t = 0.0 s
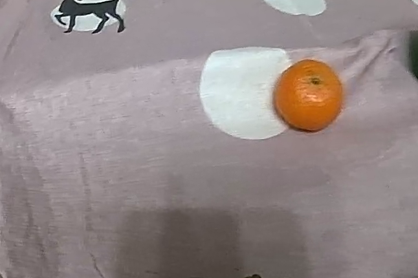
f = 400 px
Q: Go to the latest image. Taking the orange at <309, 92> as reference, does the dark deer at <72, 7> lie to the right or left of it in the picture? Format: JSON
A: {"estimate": "left"}
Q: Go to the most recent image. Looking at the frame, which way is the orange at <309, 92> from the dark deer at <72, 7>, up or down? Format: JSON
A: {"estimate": "down"}
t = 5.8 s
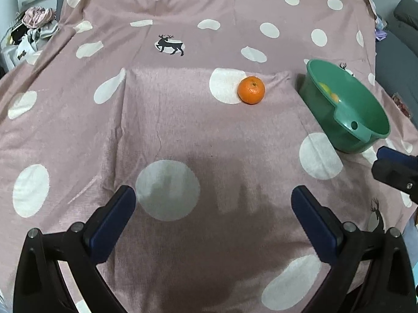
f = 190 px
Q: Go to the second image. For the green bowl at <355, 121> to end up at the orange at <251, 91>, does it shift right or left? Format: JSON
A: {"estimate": "left"}
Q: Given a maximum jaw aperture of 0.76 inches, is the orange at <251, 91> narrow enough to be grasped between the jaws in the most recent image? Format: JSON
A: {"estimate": false}
